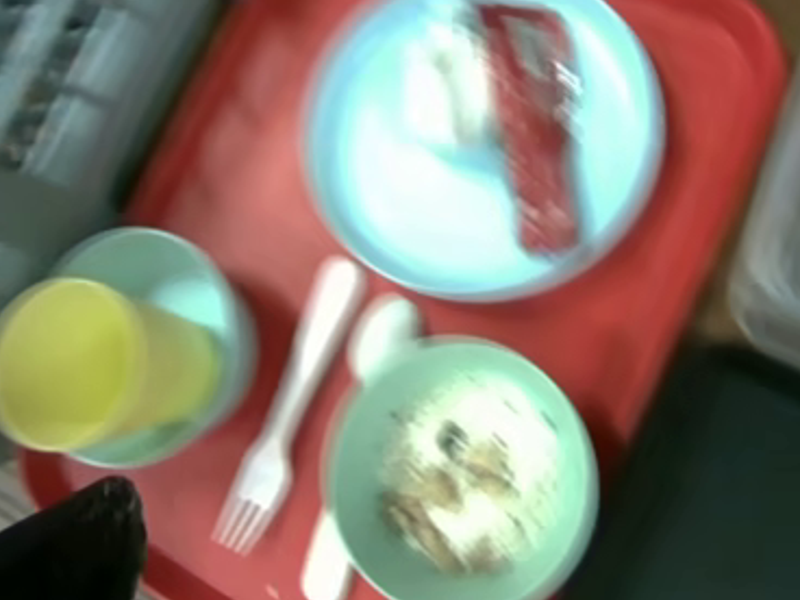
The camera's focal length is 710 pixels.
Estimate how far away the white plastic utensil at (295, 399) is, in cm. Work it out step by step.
Actual size ≈ 16.1 cm
Endpoints: (235, 551), (350, 262)
Apparent size = sqrt((350 - 235)^2 + (551 - 262)^2) = 311 px
Distance from the camera = focal length * actual size / apparent size = 710 * 16.1 / 311 = 36.8 cm
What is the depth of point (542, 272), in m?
0.348
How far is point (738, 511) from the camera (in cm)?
32.4
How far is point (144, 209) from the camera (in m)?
0.405
